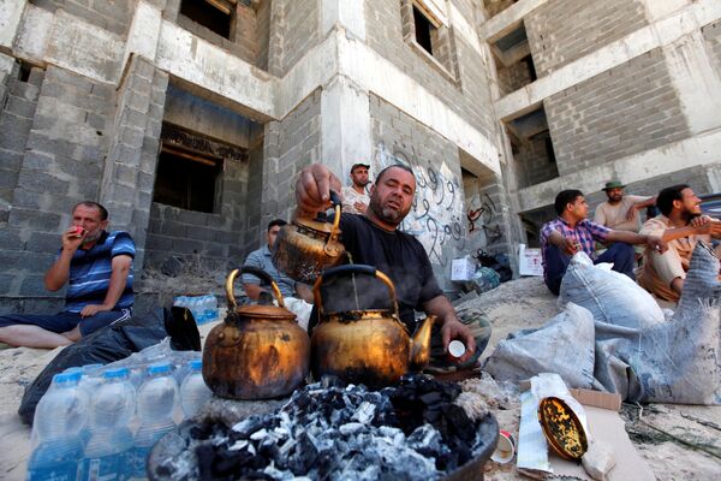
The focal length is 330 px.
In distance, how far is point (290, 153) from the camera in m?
5.05

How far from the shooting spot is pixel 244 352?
101 cm

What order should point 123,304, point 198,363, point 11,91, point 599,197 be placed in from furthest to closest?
point 599,197 > point 11,91 > point 123,304 > point 198,363

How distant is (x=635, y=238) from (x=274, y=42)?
6.07 metres

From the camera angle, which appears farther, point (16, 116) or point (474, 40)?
point (474, 40)

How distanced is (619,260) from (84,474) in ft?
13.2

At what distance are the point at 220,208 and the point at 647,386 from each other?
6169 millimetres

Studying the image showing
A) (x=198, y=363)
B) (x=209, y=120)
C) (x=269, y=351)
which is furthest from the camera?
(x=209, y=120)

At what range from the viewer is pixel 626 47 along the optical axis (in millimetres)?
7594

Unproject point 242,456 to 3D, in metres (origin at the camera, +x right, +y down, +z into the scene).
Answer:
(-0.24, 0.45, 0.69)

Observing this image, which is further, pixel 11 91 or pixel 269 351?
pixel 11 91

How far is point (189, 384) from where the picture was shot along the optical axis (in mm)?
1389

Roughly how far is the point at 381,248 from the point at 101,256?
2563mm

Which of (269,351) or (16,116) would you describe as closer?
(269,351)

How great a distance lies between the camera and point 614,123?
766 cm

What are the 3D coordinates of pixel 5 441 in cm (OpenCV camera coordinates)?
(-147, 83, 137)

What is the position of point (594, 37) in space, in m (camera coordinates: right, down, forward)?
(5.73, -4.97, 8.16)

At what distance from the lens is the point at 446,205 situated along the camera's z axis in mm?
5648

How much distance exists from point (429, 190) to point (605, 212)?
2.40 m

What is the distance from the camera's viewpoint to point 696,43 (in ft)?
22.2

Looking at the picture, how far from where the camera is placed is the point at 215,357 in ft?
3.40

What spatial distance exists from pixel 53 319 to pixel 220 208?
12.0 ft

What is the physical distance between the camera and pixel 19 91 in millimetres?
3916
